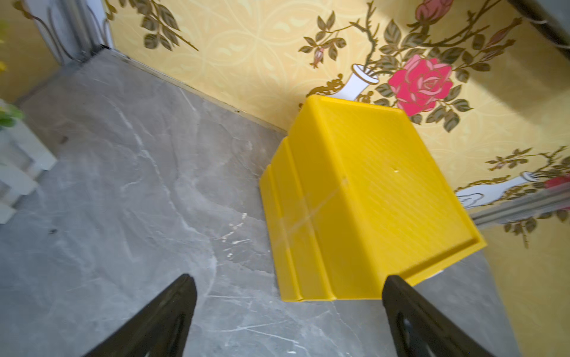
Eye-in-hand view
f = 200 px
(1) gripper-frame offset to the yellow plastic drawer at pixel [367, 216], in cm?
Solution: 7.4 cm right, 2.8 cm down and 8.4 cm forward
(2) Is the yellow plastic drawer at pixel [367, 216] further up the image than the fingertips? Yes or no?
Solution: yes
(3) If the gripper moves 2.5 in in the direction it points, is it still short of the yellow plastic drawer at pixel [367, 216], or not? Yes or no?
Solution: yes
